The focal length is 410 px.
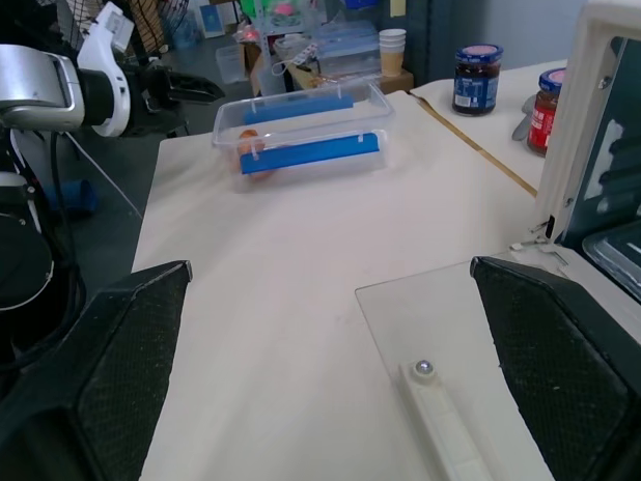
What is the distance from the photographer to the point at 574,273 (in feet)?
0.876

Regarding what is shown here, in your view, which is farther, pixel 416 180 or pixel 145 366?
pixel 416 180

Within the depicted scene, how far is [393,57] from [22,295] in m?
0.803

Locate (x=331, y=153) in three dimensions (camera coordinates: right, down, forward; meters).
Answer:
(0.011, -0.090, 0.428)

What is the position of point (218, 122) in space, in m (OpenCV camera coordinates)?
(-0.114, -0.131, 0.456)

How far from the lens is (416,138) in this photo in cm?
54.0

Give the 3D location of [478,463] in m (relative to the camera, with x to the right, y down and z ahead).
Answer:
(0.079, 0.111, 0.203)

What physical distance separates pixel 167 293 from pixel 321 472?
180mm

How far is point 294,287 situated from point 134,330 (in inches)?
10.72

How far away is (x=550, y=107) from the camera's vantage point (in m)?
0.424

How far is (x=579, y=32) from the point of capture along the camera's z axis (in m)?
0.225

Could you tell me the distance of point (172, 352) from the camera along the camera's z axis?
0.292ft

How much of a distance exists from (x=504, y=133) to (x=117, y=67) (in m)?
0.446

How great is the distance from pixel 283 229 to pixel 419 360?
19.8cm

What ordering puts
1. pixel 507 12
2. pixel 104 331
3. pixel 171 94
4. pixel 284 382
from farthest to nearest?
pixel 507 12, pixel 171 94, pixel 284 382, pixel 104 331

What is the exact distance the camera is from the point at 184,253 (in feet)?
1.313

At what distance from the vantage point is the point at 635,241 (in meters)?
0.275

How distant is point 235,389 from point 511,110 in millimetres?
520

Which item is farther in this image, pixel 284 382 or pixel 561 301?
pixel 284 382

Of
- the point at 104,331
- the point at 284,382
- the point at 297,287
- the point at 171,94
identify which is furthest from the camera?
the point at 171,94

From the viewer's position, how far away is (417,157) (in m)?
0.499

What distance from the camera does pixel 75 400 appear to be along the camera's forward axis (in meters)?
0.054

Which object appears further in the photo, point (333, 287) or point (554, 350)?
point (333, 287)
